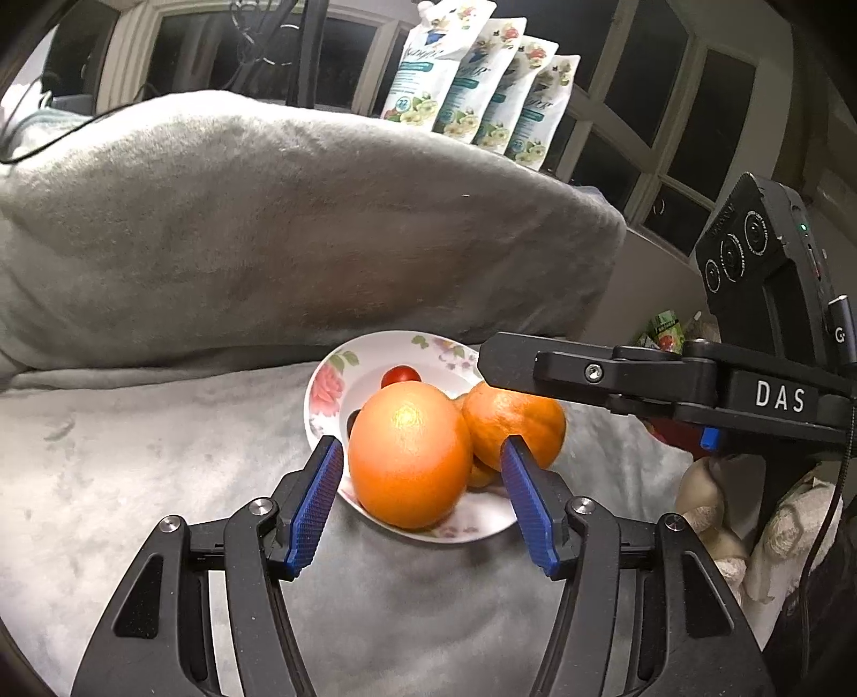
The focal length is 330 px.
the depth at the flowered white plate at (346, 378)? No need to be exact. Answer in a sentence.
The distance from the camera to the flowered white plate at (346, 378) is 241mm.
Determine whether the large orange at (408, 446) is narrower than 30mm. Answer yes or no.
no
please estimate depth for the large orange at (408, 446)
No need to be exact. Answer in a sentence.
Relative to the camera, the large orange at (408, 446) sits at a depth of 138mm.
